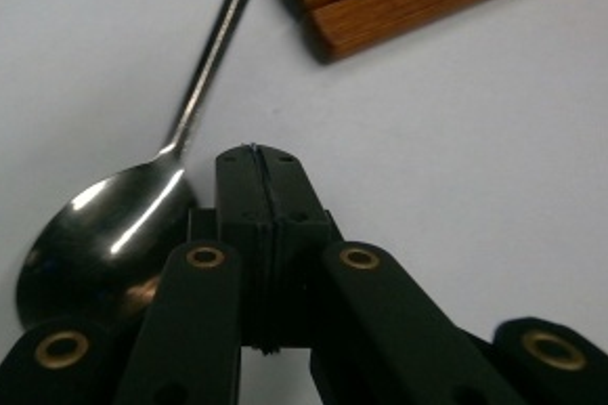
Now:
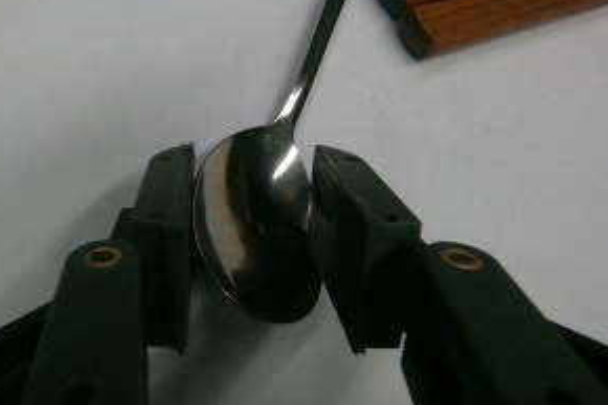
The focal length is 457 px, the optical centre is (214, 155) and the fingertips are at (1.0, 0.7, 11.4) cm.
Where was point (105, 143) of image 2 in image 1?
out of view
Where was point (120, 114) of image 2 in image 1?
[2, 157]
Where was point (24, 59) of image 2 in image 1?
out of view
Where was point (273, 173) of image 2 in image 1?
[153, 206]
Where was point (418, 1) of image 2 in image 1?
[318, 2]
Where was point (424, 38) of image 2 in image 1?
[325, 43]
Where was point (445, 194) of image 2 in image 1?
[351, 211]
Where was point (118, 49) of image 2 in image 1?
out of view
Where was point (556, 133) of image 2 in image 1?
[473, 131]
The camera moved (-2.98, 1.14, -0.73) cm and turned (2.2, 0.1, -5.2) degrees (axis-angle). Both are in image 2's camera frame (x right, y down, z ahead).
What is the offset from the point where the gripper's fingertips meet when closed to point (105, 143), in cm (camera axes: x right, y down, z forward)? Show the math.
Same point in image 1: out of view, so can't triangulate
Depth by eye ~ 12.1 cm
Right of the camera = (x - centre x) * depth / focal length = (105 - 214) * 12.1 / 457 = -2.9 cm
Down from the camera = (y - centre y) * depth / focal length = (143 - 155) * 12.1 / 457 = -0.3 cm
From the fingertips = (right, down, depth) - fingertips = (-2.9, -0.3, 12.1) - (1.0, 0.7, 11.4) = (-3.9, -1.0, 0.7) cm
Would closing now pinch that exact spot? maybe
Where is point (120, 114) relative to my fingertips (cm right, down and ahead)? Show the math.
Same point in image 1: (2, 157)
Lens distortion: small
With the camera's turn undone = (2, 157) rotated by (-2.2, -0.1, 5.2) degrees = (1, 155)
Shift in x = 1 - 120 = -119 px
Pixels from centre = 1 - 214 = -213 px
Depth = (focal length * move right - pixels from centre * move ahead) / shift = (457 * (-2.98) - (-213) * (-0.73)) / (-119) = (-1361.86 - 155.49) / (-119) = -1517.35 / (-119) = 12.8 cm
Right of the camera = (x - centre x) * depth / focal length = (120 - 214) * 12.8 / 457 = -2.6 cm
Down from the camera = (y - centre y) * depth / focal length = (114 - 155) * 12.8 / 457 = -1.1 cm
From the fingertips = (right, down, depth) - fingertips = (-2.6, -1.1, 12.8) - (1.0, 0.7, 11.4) = (-3.6, -1.8, 1.4) cm
Would closing now pinch that exact spot? no
